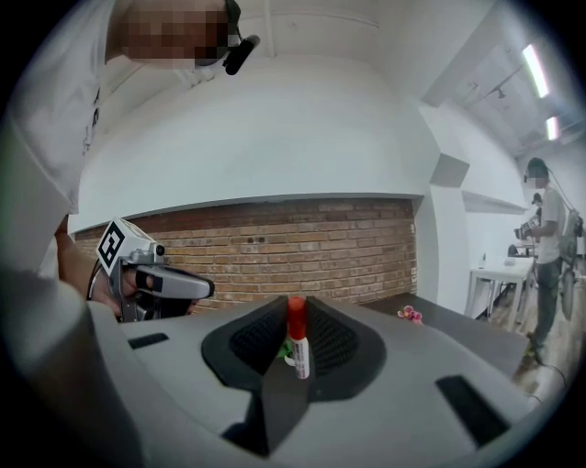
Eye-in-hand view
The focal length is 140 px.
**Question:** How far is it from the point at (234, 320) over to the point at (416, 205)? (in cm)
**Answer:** About 117.9 cm

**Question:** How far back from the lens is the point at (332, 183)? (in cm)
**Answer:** About 69.9 cm

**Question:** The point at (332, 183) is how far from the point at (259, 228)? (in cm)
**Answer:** About 50.3 cm

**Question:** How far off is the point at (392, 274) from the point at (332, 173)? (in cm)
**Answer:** About 76.4 cm

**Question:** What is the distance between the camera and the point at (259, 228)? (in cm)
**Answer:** About 83.4 cm

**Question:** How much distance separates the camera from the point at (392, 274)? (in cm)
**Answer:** About 79.4 cm

